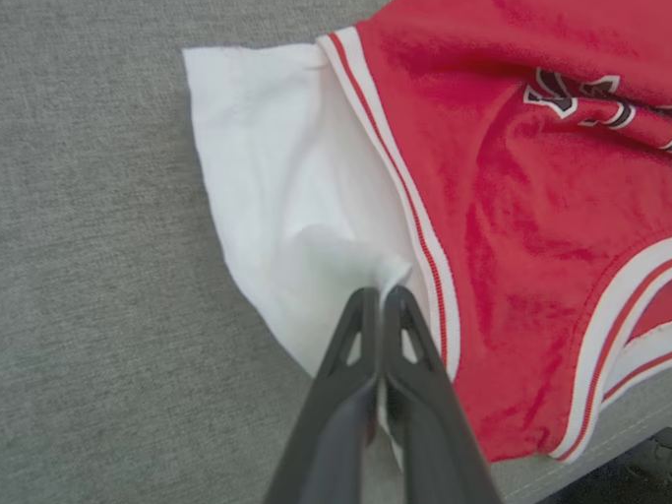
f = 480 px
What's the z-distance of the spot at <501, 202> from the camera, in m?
0.193 meters

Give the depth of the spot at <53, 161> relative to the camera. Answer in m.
0.152 meters

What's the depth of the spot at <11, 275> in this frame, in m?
0.143 meters

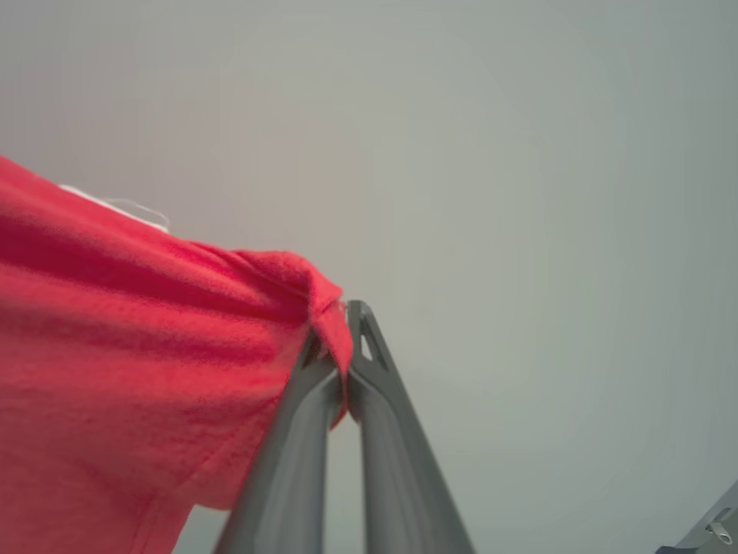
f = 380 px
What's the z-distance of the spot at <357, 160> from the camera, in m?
0.215 meters

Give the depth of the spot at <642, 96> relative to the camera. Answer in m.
0.207 meters

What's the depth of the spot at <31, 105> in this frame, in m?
0.191 meters

